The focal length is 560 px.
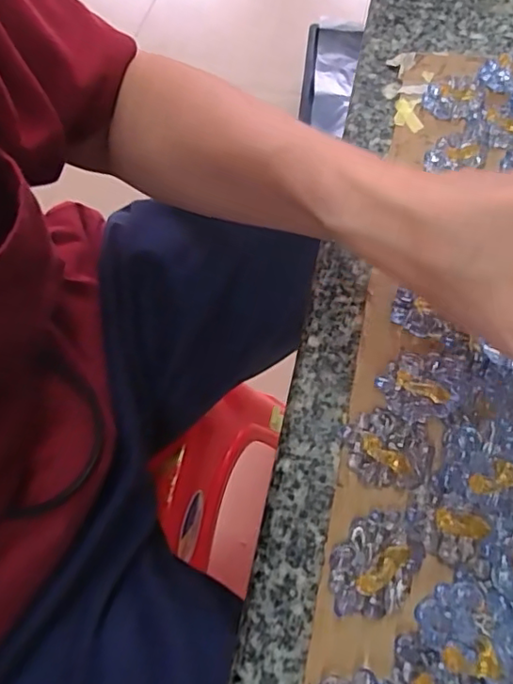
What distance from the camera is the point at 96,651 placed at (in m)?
0.388

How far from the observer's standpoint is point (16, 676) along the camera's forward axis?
0.382m

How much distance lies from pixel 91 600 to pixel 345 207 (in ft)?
1.020

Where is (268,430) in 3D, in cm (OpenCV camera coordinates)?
(2.4, 9.3, 70.1)

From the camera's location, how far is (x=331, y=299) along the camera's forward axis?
0.936 feet

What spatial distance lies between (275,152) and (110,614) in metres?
0.304

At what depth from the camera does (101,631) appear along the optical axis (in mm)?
397

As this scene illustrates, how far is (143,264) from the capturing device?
1.431ft

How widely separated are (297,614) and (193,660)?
166 mm

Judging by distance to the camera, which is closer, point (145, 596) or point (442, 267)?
point (442, 267)

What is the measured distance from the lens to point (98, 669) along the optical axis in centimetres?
38.0

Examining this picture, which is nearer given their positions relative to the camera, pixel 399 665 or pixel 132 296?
pixel 399 665

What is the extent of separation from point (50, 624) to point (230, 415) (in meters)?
0.266

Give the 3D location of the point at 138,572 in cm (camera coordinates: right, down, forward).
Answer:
(-6.6, 13.8, 42.2)

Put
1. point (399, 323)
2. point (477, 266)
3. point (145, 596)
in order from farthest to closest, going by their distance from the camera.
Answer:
point (145, 596) → point (399, 323) → point (477, 266)

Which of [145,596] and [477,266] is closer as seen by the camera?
[477,266]

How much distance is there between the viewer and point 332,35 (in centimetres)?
119.7

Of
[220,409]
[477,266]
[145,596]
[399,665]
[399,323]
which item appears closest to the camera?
[477,266]

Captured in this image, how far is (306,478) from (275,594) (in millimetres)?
43

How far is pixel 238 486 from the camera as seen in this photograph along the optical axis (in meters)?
0.636

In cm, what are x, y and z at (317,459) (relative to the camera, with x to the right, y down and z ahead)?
(3.0, 4.8, 26.1)

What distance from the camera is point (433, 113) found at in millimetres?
303

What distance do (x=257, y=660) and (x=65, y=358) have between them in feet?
0.739
